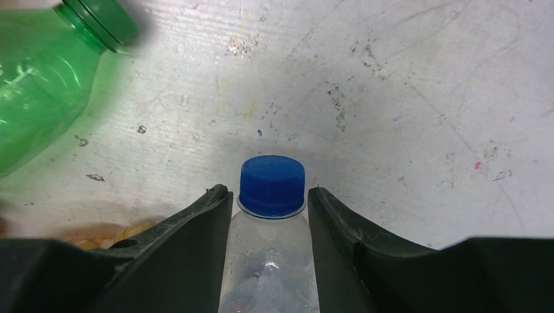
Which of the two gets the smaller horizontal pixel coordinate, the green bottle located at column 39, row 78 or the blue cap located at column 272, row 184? The green bottle.
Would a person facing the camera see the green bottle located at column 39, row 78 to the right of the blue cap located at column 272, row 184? Yes.
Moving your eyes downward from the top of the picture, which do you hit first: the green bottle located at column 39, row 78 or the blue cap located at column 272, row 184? The green bottle.
